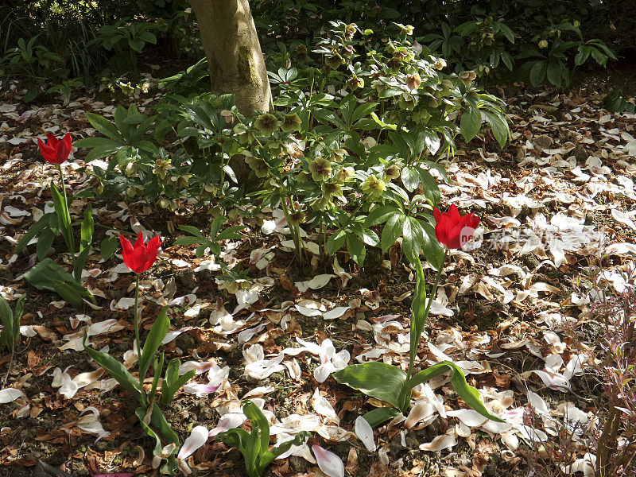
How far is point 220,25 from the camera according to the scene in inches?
81.2

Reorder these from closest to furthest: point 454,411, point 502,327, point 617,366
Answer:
1. point 617,366
2. point 454,411
3. point 502,327

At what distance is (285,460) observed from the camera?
141 cm

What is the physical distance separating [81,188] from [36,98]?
1064 millimetres

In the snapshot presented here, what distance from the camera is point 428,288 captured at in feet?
6.34

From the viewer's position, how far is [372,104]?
6.54ft

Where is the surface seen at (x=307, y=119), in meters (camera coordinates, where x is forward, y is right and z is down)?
(1.99, -0.04, -0.43)

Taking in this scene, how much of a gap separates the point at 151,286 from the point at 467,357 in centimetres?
109

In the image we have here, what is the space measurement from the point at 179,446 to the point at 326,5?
2.65 meters

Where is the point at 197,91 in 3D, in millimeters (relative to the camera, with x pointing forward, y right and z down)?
(2414, -530, -645)

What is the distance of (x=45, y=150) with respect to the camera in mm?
1646

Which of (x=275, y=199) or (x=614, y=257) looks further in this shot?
(x=614, y=257)

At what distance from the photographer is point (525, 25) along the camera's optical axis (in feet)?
10.5

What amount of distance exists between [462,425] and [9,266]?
1648 millimetres

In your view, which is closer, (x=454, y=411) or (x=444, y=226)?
(x=444, y=226)

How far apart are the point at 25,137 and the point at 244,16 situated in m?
1.41

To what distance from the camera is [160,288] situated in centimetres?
192

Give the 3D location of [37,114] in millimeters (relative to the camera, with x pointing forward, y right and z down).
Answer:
(2967, -1515, -672)

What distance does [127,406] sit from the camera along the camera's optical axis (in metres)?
1.54

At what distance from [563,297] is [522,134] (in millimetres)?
1209

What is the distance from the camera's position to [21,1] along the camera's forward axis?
3.46 meters

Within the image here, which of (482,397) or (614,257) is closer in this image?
(482,397)

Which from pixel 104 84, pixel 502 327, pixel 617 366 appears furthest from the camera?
pixel 104 84
